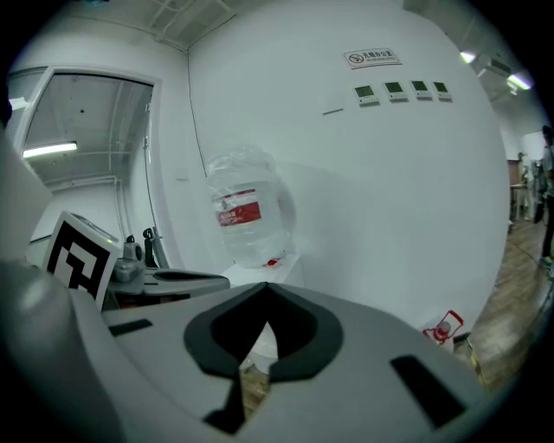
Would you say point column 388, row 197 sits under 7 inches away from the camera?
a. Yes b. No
b
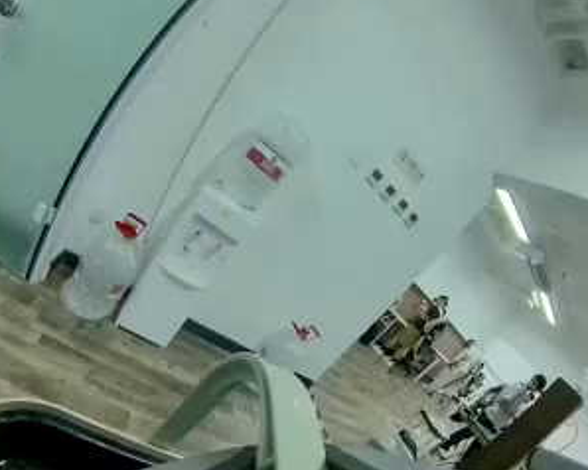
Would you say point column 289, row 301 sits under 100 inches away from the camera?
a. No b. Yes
b
